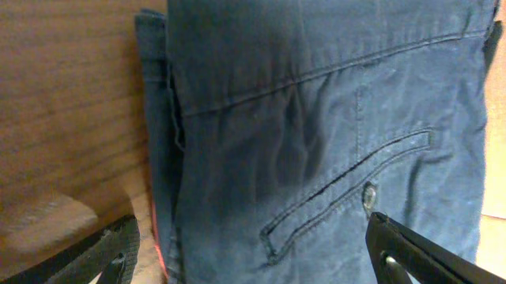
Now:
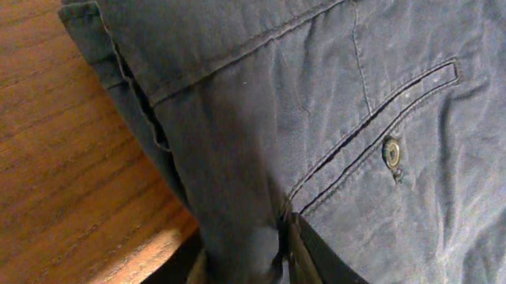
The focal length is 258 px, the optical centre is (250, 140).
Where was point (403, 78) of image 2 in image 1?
[388, 135]
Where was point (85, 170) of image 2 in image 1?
[108, 158]
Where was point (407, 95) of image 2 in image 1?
[388, 151]
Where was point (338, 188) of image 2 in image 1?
[324, 219]
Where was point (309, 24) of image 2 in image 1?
[325, 77]
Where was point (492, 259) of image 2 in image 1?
out of view
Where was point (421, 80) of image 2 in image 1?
[402, 140]
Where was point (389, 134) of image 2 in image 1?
[369, 180]
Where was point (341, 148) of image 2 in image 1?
[331, 185]
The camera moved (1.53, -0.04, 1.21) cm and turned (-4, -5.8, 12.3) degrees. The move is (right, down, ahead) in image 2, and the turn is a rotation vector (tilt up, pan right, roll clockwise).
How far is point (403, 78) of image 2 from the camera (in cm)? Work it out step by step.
In image 1: (388, 135)
Lens distortion: small
With the camera's turn undone = (388, 135) rotated by (4, 5.8, -12.3) degrees = (418, 82)
Parallax in x = 418 - 403 = 15 px
Pixels from centre = 418 - 250 = 168 px
Depth = (focal length * move right - pixels from centre * move ahead) / parallax = (258 * 1.53 - 168 * 1.21) / 15 = (394.74 - 203.28) / 15 = 191.46 / 15 = 12.8 cm
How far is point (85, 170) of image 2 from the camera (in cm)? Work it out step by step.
In image 1: (108, 158)
Lens distortion: small
With the camera's turn undone = (108, 158) rotated by (4, 5.8, -12.3) degrees = (146, 165)
Parallax in x = 146 - 85 = 61 px
Pixels from centre = 146 - 250 = -104 px
Depth = (focal length * move right - pixels from centre * move ahead) / parallax = (258 * 1.53 - (-104) * 1.21) / 61 = (394.74 - (-125.84)) / 61 = 520.58 / 61 = 8.5 cm
